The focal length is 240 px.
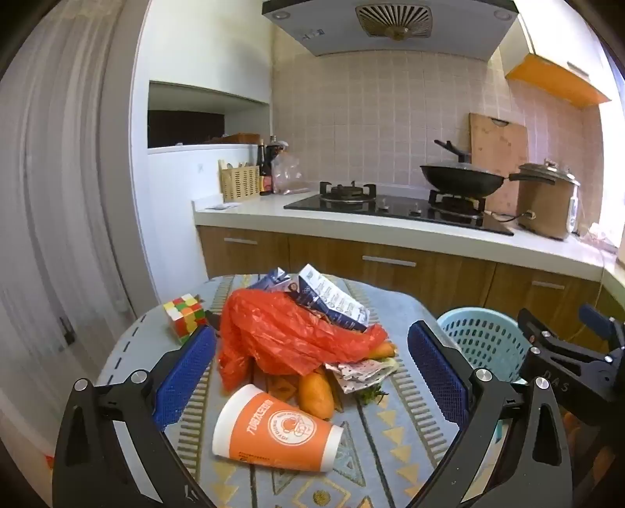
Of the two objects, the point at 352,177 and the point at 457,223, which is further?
the point at 352,177

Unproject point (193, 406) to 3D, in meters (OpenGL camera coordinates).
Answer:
(-0.152, -0.188, -0.236)

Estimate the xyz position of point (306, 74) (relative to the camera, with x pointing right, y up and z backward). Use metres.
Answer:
(-0.033, 0.966, -0.991)

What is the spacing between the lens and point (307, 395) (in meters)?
0.247

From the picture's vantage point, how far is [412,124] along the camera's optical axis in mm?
916

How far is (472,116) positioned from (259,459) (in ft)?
4.217

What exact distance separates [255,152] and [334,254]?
2.306 ft

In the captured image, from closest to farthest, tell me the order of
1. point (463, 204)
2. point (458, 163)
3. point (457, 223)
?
point (457, 223) → point (458, 163) → point (463, 204)

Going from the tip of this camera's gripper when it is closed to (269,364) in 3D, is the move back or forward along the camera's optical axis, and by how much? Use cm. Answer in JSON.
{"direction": "forward", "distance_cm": 12.0}

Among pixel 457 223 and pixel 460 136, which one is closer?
pixel 457 223

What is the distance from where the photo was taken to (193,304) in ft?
1.143

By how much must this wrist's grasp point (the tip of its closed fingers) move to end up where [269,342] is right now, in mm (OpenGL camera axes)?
(-48, -58, -124)

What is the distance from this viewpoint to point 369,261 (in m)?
0.637

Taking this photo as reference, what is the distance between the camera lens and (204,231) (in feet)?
2.756

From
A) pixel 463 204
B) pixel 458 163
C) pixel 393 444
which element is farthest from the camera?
pixel 463 204

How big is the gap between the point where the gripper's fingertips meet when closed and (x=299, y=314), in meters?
0.161

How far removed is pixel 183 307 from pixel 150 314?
0.417ft

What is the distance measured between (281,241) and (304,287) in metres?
0.400

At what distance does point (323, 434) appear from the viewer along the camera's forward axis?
0.586ft

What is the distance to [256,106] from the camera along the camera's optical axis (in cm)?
112.3

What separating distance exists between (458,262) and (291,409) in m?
0.531

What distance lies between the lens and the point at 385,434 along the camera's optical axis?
21.2 cm

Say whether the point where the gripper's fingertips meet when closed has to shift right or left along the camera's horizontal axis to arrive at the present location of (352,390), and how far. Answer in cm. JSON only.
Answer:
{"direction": "right", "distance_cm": 4.5}

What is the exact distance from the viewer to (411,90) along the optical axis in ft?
2.782

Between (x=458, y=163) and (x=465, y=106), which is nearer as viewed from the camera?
(x=458, y=163)

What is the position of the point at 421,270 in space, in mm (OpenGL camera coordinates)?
(284, -30, -586)

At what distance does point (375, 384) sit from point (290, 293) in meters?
0.176
